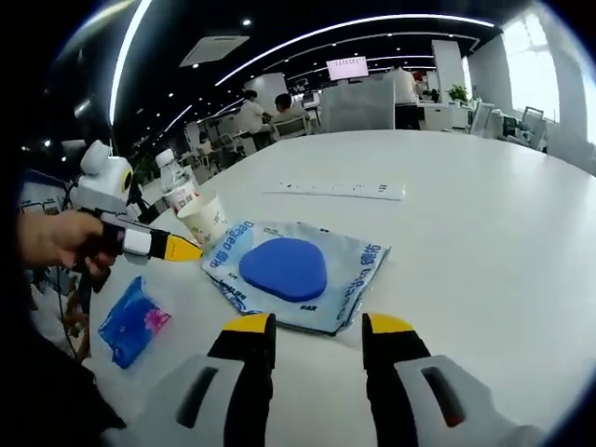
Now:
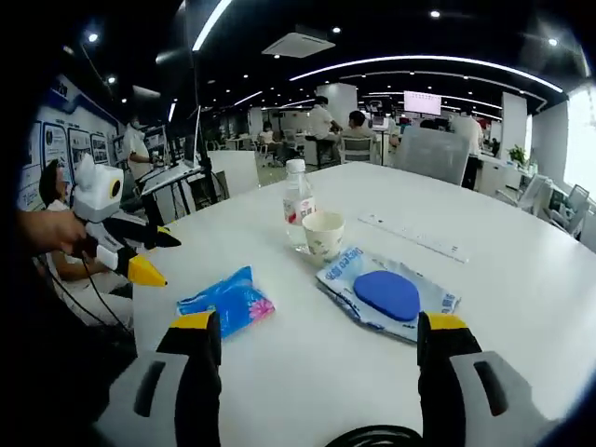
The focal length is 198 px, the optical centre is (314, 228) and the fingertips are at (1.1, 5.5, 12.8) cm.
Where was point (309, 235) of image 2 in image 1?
[186, 223]
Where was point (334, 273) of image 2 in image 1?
[219, 258]
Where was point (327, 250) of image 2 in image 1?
[208, 235]
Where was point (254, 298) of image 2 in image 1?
[148, 308]
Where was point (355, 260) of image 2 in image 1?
[243, 236]
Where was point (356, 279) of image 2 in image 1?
[241, 259]
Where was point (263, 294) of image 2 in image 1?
[154, 302]
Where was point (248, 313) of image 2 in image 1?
[144, 326]
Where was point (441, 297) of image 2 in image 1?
[358, 253]
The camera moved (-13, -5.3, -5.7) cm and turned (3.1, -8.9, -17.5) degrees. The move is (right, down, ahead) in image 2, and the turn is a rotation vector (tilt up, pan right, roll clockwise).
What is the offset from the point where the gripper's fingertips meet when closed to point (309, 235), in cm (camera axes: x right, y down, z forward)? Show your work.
In image 1: (186, 223)
Lens distortion: too large to triangulate
Depth by eye ~ 32.1 cm
Right of the camera = (x - centre x) * depth / focal length = (309 - 314) * 32.1 / 198 = -0.8 cm
Down from the camera = (y - centre y) * depth / focal length = (235 - 228) * 32.1 / 198 = 1.1 cm
From the fingertips = (right, down, depth) - fingertips = (-0.8, 1.1, 32.1) - (1.1, 5.5, 12.8) = (-1.9, -4.4, 19.3) cm
Between the fingers? no
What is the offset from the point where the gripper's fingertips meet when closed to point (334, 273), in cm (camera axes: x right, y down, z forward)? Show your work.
In image 1: (219, 258)
Lens distortion: too large to triangulate
Depth by eye ~ 31.4 cm
Right of the camera ~ 3.3 cm
Down from the camera ~ 7.3 cm
From the fingertips = (right, down, depth) - fingertips = (3.3, 7.3, 31.4) - (1.1, 5.5, 12.8) = (2.2, 1.8, 18.6) cm
Between the fingers? no
